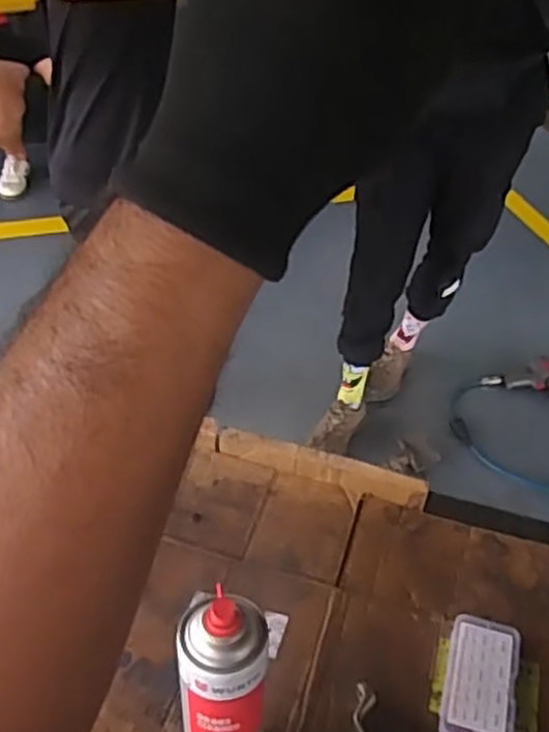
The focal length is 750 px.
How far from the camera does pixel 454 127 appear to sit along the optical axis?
1.717 metres

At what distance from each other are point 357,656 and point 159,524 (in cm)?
54.6

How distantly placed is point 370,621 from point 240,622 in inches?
10.75

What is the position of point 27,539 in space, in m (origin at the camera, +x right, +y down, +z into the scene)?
(-0.066, 0.047, 0.201)

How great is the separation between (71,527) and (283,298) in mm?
2066

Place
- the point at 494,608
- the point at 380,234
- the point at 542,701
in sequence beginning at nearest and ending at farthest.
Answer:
the point at 542,701
the point at 494,608
the point at 380,234

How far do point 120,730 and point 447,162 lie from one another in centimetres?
147.2

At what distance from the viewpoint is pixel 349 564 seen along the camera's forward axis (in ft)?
2.600

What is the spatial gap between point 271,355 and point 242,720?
69.26 inches

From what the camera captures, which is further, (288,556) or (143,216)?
(288,556)

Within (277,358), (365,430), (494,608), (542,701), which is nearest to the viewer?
(542,701)

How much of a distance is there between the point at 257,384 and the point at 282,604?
1.579 meters

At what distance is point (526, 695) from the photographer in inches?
27.26

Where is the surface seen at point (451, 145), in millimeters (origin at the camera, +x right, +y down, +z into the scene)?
(408, -506, 1738)

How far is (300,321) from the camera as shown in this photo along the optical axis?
7.411 ft

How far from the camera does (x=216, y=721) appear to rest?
1.764 ft

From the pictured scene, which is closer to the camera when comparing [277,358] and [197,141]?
[197,141]

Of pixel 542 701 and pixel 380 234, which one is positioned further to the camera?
pixel 380 234

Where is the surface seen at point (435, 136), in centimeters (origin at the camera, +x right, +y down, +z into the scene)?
(36.9, -52.3, 172.7)

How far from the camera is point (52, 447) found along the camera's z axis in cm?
20.2

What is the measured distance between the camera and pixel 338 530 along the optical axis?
2.703ft

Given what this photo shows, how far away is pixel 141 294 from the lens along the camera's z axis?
0.202 metres

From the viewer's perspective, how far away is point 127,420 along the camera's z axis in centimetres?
20.6
